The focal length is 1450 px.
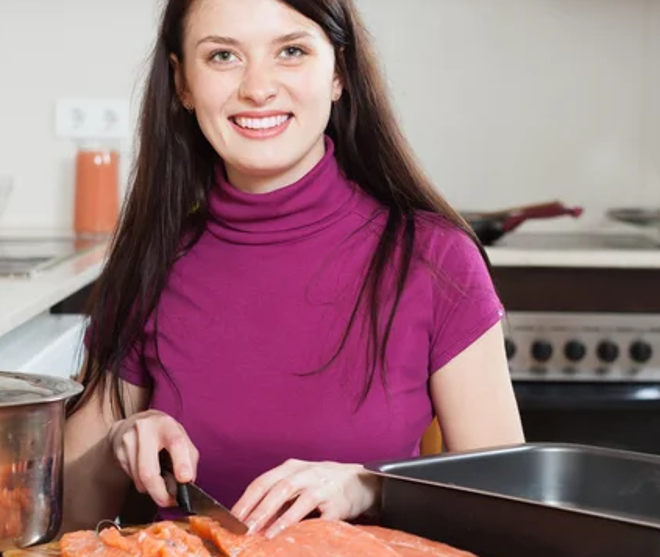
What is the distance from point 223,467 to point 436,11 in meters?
2.26

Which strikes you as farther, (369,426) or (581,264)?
(581,264)

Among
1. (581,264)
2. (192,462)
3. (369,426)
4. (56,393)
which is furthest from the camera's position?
(581,264)

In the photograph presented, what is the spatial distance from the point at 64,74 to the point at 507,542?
2.87 metres

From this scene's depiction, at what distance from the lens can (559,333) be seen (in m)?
3.18

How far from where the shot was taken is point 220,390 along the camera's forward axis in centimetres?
166

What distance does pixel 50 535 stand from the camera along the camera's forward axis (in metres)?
1.12

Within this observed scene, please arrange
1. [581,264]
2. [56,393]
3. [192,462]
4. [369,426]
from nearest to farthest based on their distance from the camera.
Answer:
[56,393] < [192,462] < [369,426] < [581,264]

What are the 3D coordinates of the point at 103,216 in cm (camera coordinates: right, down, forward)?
(-57, -16, 363)

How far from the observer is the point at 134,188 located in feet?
5.95

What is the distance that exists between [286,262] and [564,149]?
6.89ft

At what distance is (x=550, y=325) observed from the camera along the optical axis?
3.18 m

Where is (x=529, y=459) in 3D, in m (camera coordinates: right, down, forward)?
(0.16, 0.15, 1.19)

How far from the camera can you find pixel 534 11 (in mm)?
3677

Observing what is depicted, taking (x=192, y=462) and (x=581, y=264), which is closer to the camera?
(x=192, y=462)

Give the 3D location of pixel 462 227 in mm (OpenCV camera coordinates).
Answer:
(160, -62, 1761)

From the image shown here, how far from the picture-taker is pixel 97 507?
1620mm

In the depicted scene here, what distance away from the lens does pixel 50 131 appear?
372 centimetres

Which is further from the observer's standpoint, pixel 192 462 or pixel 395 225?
pixel 395 225

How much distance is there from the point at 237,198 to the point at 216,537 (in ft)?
2.40

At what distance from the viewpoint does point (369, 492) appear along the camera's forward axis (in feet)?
4.14

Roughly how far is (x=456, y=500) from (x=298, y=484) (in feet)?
0.60

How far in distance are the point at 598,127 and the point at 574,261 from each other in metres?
0.67
